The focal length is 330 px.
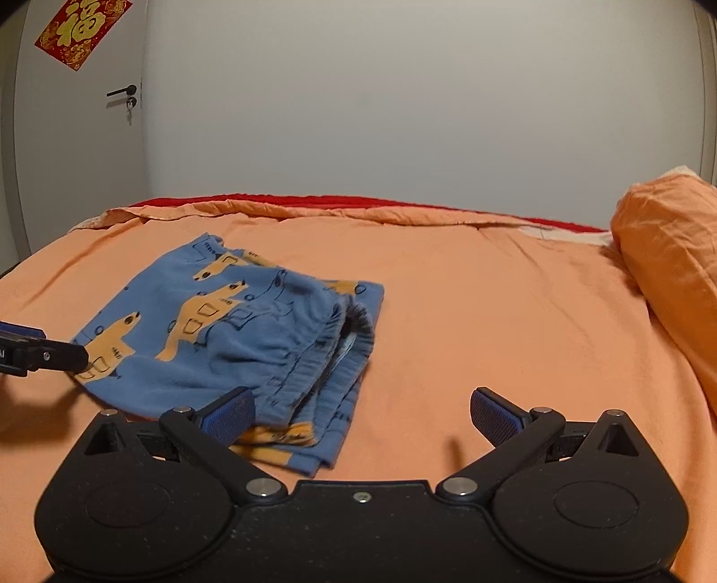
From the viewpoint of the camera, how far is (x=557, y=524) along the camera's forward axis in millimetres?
40

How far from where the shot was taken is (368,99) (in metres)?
1.20

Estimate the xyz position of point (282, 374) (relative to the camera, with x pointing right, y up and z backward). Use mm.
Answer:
(-42, -34, -167)

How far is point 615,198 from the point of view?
1310mm

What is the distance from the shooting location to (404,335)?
0.24 metres

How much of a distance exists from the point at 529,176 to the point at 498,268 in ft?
4.15

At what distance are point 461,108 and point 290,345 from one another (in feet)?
4.62

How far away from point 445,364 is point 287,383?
10.8 centimetres

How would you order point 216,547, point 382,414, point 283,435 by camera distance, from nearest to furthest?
point 216,547, point 283,435, point 382,414

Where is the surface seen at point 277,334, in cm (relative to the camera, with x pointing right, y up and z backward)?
(-5.0, -1.5, -18.9)

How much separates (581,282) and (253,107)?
1.43 metres

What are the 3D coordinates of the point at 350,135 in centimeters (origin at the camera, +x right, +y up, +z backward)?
(-5.3, 73.3, -128.7)

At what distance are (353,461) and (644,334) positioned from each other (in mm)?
293

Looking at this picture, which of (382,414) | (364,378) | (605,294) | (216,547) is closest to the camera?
(216,547)

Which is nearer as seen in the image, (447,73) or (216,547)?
(216,547)

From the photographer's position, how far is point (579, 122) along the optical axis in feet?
3.77

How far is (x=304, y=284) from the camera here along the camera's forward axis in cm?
23.1

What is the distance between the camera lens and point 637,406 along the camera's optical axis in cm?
17.3

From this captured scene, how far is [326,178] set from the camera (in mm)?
1384

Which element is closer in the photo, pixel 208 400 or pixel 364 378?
pixel 208 400

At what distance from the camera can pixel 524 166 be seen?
129.7cm

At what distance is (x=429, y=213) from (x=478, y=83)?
1.11 metres

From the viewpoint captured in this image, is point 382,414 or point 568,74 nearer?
point 382,414
